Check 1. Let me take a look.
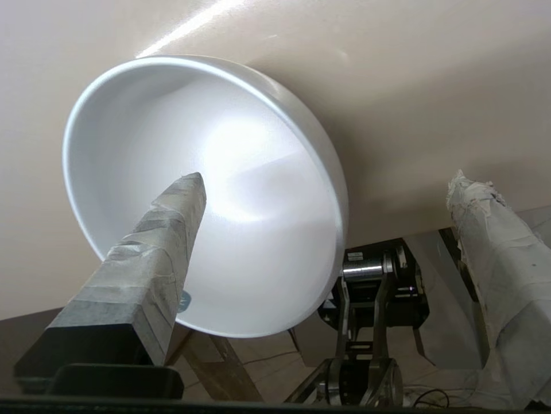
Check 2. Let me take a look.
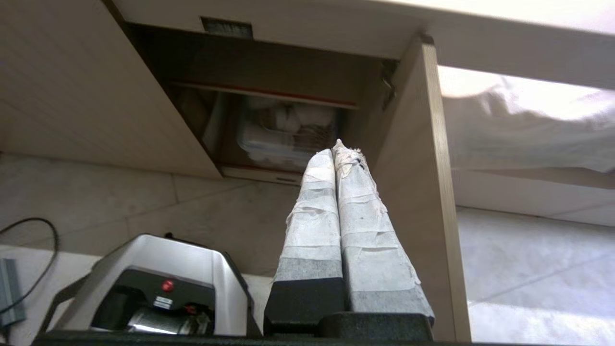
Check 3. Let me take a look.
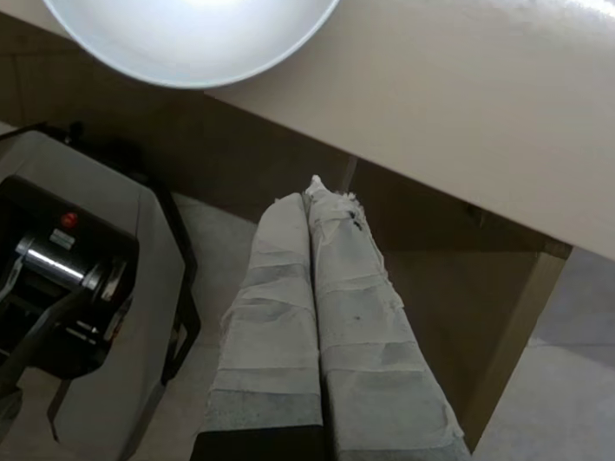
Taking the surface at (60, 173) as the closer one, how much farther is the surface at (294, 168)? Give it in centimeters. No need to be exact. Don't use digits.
twenty-five centimetres

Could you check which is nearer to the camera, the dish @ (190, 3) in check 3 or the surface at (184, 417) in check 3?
the dish @ (190, 3) in check 3

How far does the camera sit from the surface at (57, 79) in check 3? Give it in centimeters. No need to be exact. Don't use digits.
one hundred eighteen centimetres

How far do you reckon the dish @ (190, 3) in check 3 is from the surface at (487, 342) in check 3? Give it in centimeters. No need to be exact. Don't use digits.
twenty-five centimetres

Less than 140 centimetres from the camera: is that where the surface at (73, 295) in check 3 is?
yes

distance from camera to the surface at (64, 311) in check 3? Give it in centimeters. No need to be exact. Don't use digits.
one hundred centimetres

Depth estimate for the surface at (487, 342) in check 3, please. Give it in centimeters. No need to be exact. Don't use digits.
thirty-five centimetres

